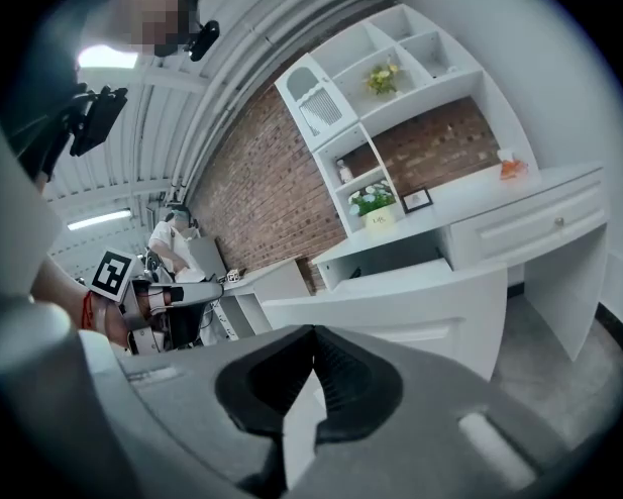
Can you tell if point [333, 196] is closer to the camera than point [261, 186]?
yes

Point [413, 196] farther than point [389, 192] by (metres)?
0.16 meters

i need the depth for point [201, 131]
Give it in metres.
1.31 meters

